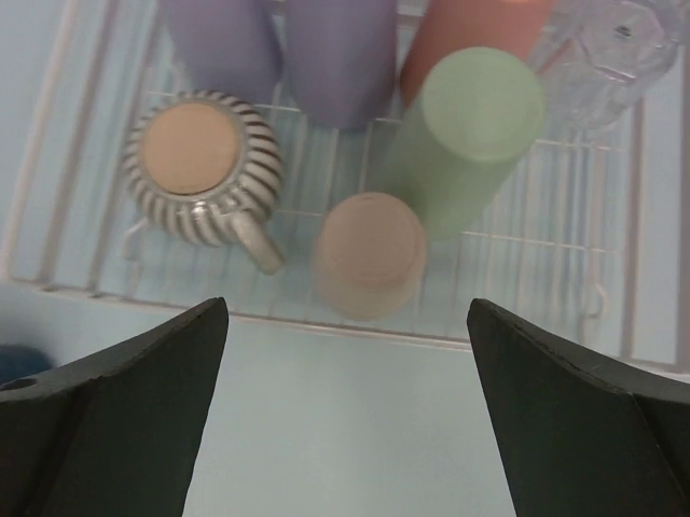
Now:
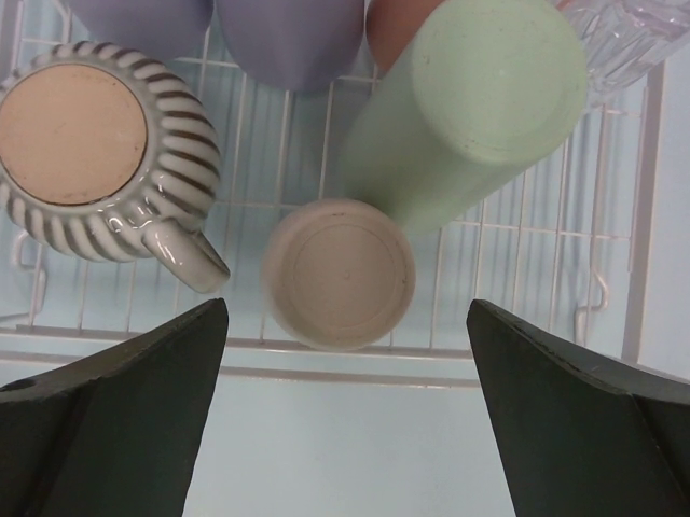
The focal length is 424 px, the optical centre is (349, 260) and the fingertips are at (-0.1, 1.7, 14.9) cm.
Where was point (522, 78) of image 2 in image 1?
[498, 104]
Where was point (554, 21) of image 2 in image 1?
[518, 67]
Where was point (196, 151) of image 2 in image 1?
[269, 162]
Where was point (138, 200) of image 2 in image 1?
[227, 194]
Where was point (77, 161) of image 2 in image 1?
[190, 164]
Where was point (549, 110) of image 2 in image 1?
[517, 125]
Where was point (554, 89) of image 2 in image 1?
[521, 112]
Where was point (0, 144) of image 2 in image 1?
[145, 152]
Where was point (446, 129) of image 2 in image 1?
[447, 138]
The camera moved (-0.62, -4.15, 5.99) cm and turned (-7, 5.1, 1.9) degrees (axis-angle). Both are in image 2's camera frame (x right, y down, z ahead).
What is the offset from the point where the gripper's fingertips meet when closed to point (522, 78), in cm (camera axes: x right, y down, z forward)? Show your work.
In image 1: (498, 104)
Lens distortion: small
Corrected for the turn = (498, 104) rotated by (7, -5.1, -1.9) degrees = (457, 43)
Shift in x = 457 - 522 = -65 px
Pixels from centre = 457 - 349 = 108 px
Depth = (focal length * move right - pixels from centre * move ahead) / shift = (424 * (-0.62) - 108 * 5.99) / (-65) = (-262.88 - 646.92) / (-65) = -909.8 / (-65) = 14.0 cm
Right of the camera = (x - centre x) * depth / focal length = (522 - 349) * 14.0 / 424 = 5.7 cm
Down from the camera = (y - centre y) * depth / focal length = (78 - 260) * 14.0 / 424 = -6.0 cm
Offset = (right, down, depth) - fingertips = (5.7, -6.0, 14.0) - (-0.1, 1.7, 14.9) = (5.8, -7.7, -0.9) cm
Would the fingertips close on that exact spot? no
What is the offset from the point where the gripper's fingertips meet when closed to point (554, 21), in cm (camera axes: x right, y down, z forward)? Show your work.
In image 1: (518, 67)
Lens distortion: small
Corrected for the turn = (518, 67) rotated by (7, -5.1, -1.9) degrees = (478, 3)
Shift in x = 478 - 554 = -76 px
Pixels from centre = 478 - 349 = 129 px
Depth = (focal length * move right - pixels from centre * move ahead) / shift = (424 * (-0.62) - 129 * 5.99) / (-76) = (-262.88 - 772.71) / (-76) = -1035.59 / (-76) = 13.6 cm
Right of the camera ≈ 6.7 cm
Down from the camera ≈ -7.8 cm
Offset = (right, down, depth) - fingertips = (6.7, -7.8, 13.6) - (-0.1, 1.7, 14.9) = (6.8, -9.5, -1.3) cm
Would the fingertips close on that exact spot? no
